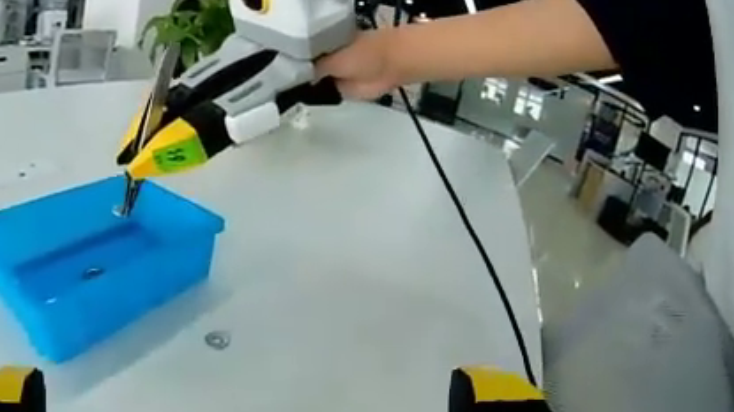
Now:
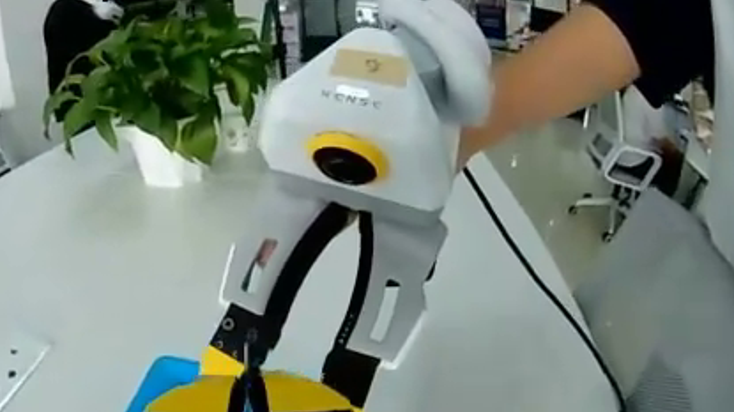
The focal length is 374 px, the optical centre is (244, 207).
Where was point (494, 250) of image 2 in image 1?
[477, 257]
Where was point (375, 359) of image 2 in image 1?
[223, 112]
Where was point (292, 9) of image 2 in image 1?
hidden
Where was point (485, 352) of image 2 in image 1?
[413, 311]
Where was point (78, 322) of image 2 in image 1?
[93, 166]
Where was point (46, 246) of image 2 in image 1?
[101, 125]
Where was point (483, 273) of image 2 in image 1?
[454, 265]
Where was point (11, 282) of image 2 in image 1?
[60, 134]
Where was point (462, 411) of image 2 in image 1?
[357, 336]
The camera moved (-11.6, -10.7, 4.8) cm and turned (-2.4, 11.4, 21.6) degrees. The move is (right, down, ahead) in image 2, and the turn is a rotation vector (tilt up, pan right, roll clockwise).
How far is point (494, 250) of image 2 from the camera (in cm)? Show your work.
Match in image 1: (477, 257)
Lens distortion: too large to triangulate
Depth by eye ~ 40.6 cm
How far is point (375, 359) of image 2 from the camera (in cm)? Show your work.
Match in image 1: (223, 112)
Lens distortion: too large to triangulate
Depth by eye ~ 13.5 cm
